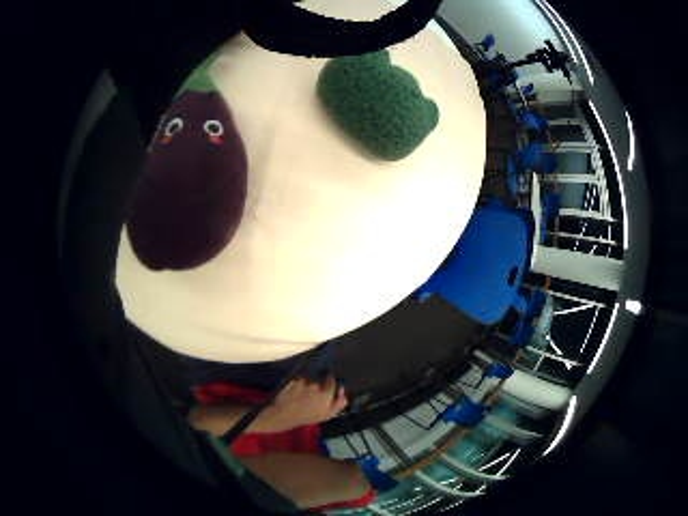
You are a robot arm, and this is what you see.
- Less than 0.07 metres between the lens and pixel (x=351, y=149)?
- No.
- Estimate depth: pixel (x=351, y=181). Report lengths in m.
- Approx. 0.184 metres.
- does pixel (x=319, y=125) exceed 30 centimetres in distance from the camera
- No.
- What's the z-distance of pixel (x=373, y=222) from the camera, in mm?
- Approx. 206 millimetres.
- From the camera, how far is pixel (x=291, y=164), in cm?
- Approx. 15.2 centimetres.
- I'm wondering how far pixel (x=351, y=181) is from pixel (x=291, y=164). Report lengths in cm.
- Approx. 7.1 centimetres.
